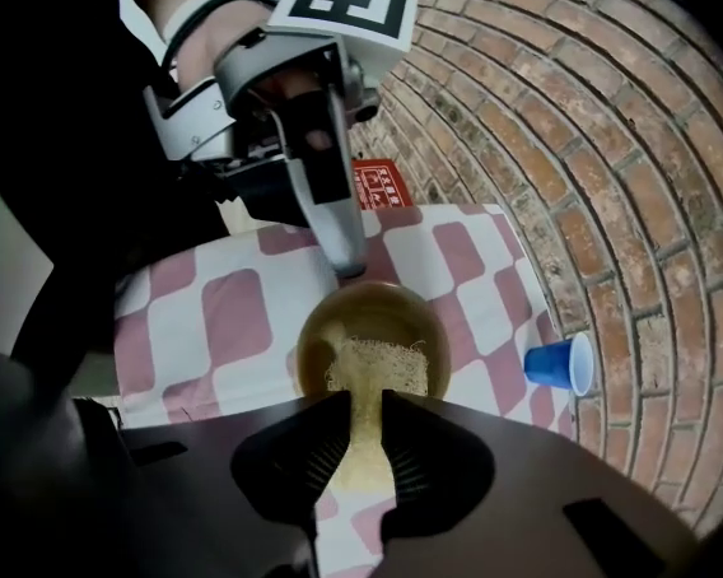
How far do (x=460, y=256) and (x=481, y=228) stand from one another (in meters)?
0.081

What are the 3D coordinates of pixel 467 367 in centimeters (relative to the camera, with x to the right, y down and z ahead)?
(12.3, 9.0, 19.6)

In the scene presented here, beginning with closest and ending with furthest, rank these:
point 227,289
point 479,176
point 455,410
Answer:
point 455,410 → point 227,289 → point 479,176

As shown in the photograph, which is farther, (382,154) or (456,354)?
(382,154)

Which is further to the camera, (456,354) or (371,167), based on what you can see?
(371,167)

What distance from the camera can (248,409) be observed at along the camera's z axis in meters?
0.146

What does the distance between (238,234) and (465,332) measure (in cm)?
28.3

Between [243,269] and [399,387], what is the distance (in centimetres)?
18.2

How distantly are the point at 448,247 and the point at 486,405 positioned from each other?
0.205 m

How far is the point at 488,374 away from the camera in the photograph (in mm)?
198

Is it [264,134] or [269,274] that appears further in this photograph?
[269,274]

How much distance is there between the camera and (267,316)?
0.571ft

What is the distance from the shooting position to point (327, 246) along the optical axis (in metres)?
0.111

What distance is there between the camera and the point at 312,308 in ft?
0.607

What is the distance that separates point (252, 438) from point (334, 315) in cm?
10.7

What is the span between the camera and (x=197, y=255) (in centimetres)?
17.6

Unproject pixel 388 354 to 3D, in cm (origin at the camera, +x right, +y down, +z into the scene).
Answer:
(2.0, 4.7, 13.3)

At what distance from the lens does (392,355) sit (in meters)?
0.133

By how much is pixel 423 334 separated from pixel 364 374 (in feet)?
0.191

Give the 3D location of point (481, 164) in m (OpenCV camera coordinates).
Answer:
(0.240, -0.252, 0.315)

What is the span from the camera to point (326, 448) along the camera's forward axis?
0.076 m

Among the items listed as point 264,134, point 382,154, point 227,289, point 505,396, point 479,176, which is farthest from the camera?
point 382,154

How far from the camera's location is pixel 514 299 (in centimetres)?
24.0
